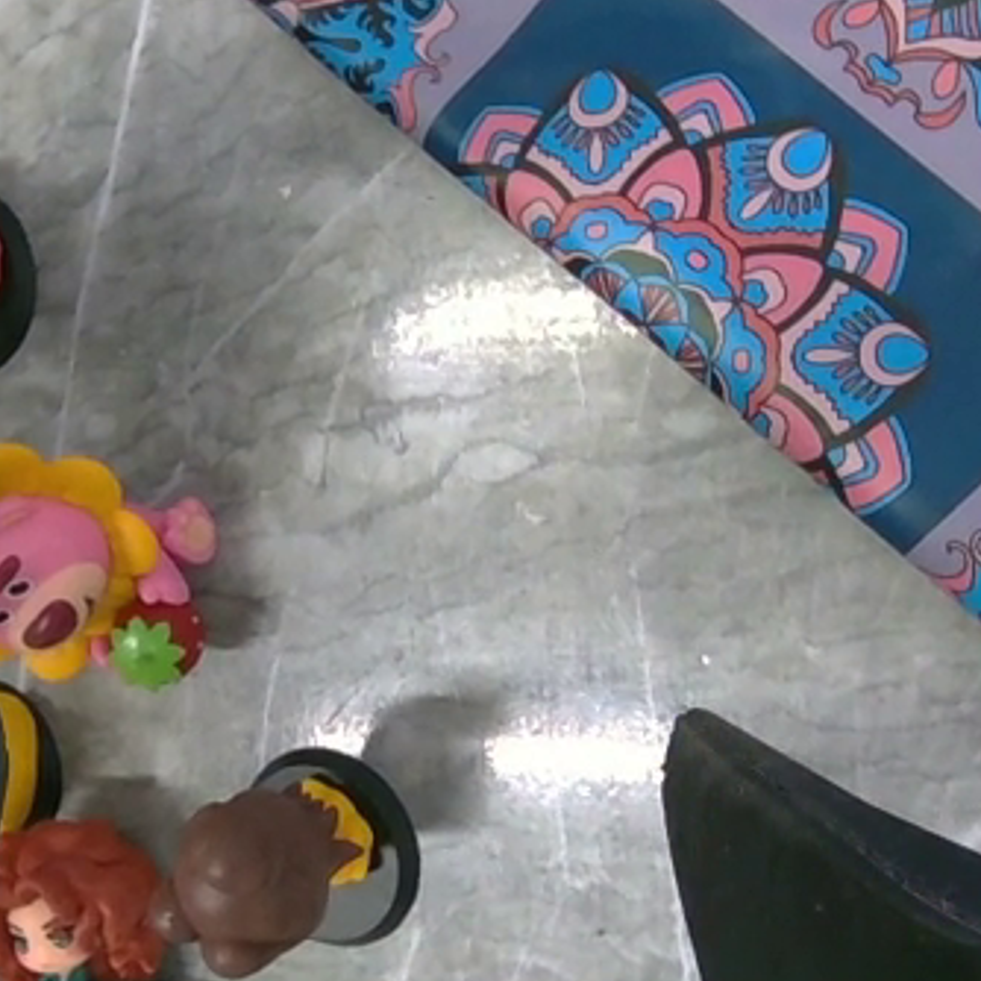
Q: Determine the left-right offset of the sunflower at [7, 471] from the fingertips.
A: left 0.069 meters
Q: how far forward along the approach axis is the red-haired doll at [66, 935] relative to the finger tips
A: 0.028 meters
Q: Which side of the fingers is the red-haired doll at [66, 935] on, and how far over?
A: left 0.065 meters
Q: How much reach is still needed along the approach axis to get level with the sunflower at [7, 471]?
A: 0.087 meters
